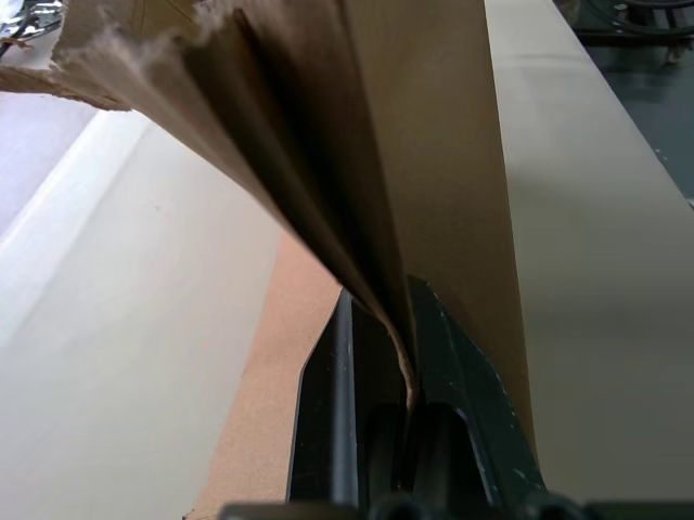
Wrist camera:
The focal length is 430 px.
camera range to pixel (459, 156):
11.2 cm
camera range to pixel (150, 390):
18.1 cm
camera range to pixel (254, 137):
6.9 cm
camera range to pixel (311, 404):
6.3 cm
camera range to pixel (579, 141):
24.6 cm
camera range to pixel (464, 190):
10.9 cm
